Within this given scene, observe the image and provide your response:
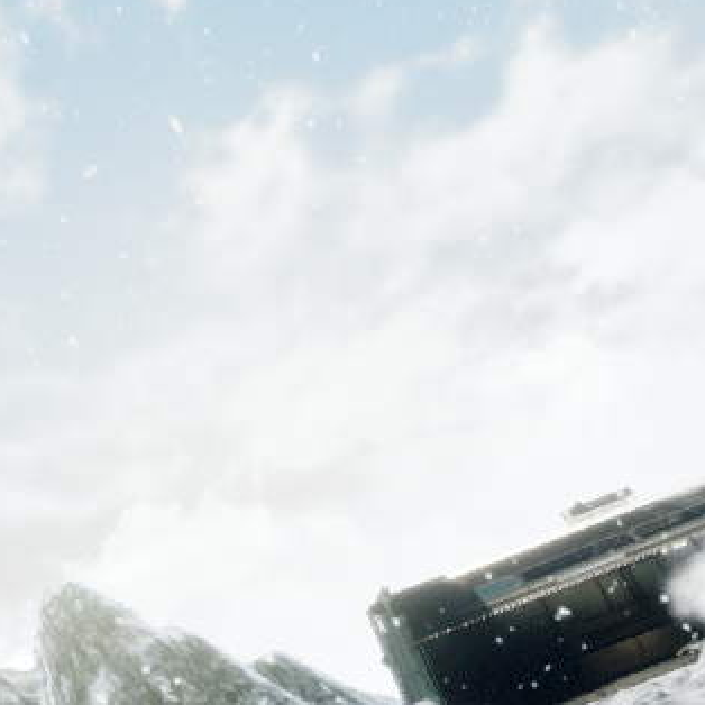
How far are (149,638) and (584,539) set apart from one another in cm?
1889

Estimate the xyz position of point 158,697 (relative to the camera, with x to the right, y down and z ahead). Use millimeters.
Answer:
(-1957, 3522, 6602)

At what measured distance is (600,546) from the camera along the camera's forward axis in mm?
26455

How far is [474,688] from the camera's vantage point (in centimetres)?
1889

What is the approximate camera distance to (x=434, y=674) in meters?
19.0

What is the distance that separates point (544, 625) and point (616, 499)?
9156 millimetres

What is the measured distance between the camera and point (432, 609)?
20.8 metres

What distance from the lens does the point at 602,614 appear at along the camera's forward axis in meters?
20.0

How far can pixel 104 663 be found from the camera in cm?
721

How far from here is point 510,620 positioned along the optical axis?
19821 mm

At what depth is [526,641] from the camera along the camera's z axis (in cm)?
1957

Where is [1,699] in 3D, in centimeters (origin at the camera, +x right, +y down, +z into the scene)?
(-467, 466, 838)

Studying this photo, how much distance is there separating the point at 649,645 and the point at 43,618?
56.4ft

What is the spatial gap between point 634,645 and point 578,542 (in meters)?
4.17

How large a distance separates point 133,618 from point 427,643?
13.4m

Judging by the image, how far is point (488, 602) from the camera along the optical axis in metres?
20.6

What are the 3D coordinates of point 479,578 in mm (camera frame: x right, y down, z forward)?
(3870, 7374, 22744)
